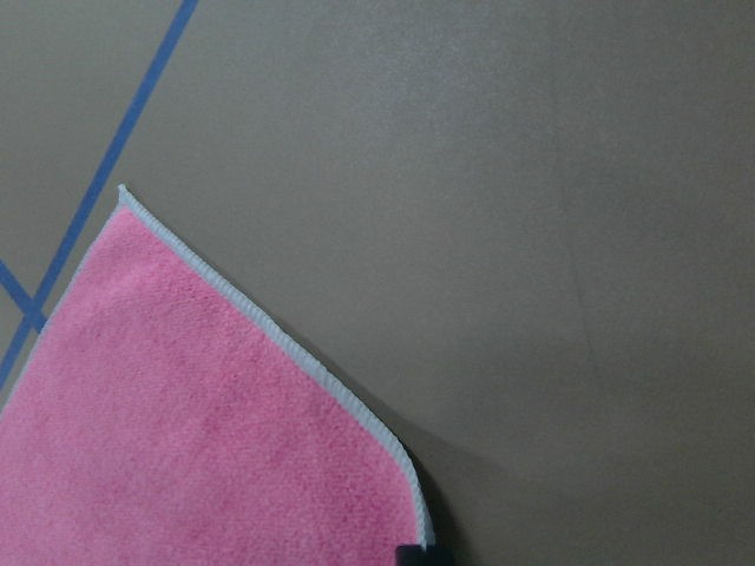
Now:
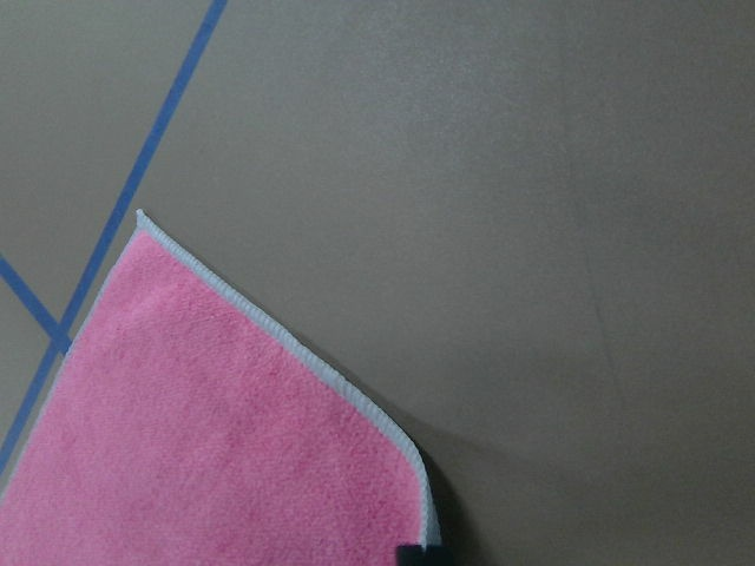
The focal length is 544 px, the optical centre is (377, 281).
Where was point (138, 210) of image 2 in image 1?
[120, 185]
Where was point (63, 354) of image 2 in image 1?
[37, 330]
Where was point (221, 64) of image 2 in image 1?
[205, 37]
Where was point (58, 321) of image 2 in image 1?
[32, 297]
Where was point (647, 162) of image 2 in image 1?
[634, 146]
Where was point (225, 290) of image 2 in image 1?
[204, 269]
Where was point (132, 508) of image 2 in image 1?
[105, 490]
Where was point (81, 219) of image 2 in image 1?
[59, 195]
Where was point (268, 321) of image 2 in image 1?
[247, 301]
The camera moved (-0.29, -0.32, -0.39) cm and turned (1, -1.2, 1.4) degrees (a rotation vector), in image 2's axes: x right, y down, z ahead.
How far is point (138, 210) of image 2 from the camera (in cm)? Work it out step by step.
Match in image 1: (120, 185)
Lens distortion: small
Without the rotation = (120, 185) rotated by (-1, 1.2, -1.4) degrees = (132, 202)
Parallax in y = 202 - 210 = -8 px, too small to triangulate
Depth by eye ≈ 28.1 cm
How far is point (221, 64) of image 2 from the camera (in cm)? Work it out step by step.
Match in image 1: (205, 37)
Lens distortion: small
Without the rotation = (205, 37) rotated by (-1, 1.2, -1.4) degrees = (213, 54)
Parallax in y = 54 - 64 = -10 px
Pixels from centre = 54 - 281 = -227 px
Depth = (focal length · move down - pixels from centre · move ahead) / parallax = (544 · (-0.32) - (-227) · (-0.39)) / (-10) = (-174.08 - 88.53) / (-10) = -262.61 / (-10) = 26.3 cm
